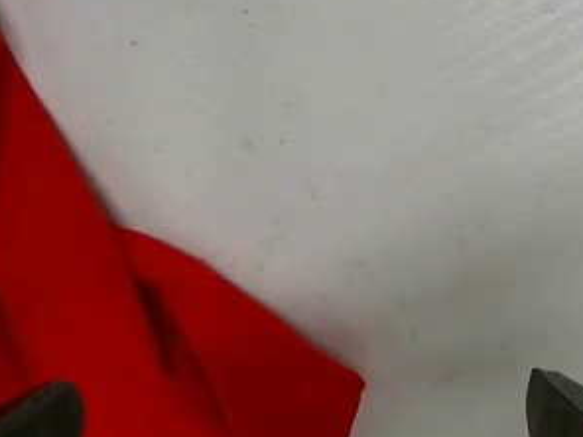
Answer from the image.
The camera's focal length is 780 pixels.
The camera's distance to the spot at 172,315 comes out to 7.9 inches.
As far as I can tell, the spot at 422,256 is 7.2 inches from the camera.
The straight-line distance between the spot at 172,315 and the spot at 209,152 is 1.7 inches.
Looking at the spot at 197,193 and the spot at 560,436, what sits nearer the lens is the spot at 560,436.
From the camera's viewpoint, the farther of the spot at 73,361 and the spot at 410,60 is the spot at 73,361.
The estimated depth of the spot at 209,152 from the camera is 7.5 inches.
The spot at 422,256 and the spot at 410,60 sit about 1.8 inches from each other.
